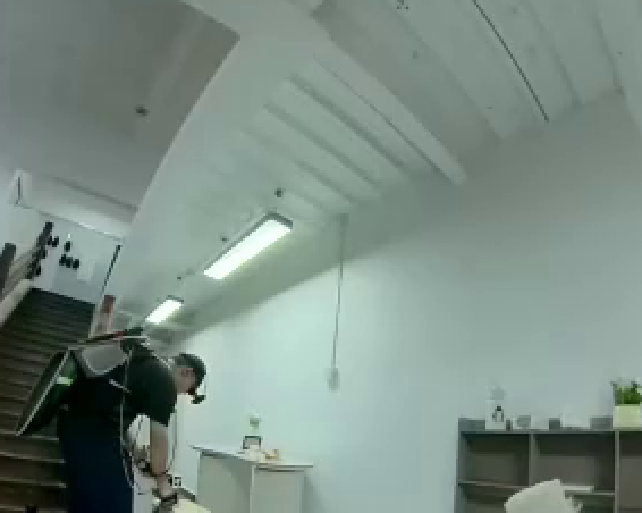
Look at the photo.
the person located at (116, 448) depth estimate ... 3.9 ft
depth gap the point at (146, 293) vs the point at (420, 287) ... 6.9 ft
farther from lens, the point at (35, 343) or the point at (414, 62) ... the point at (35, 343)
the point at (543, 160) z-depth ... 5.1 ft
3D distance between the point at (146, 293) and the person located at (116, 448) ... 9.8 ft
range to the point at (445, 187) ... 6.5 ft
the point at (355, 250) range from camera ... 7.7 ft
